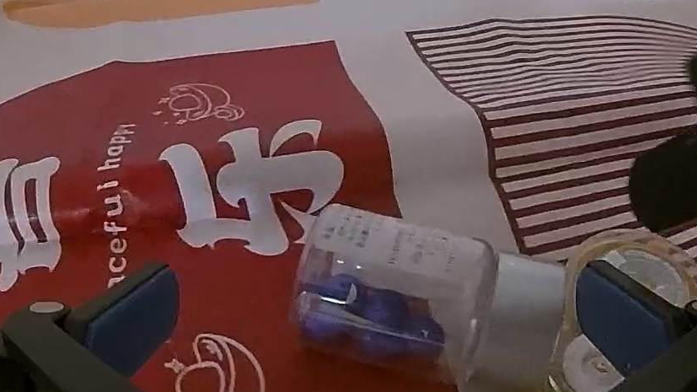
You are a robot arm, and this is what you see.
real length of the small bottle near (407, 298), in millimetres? 68 mm
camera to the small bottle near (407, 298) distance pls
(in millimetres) 154 mm
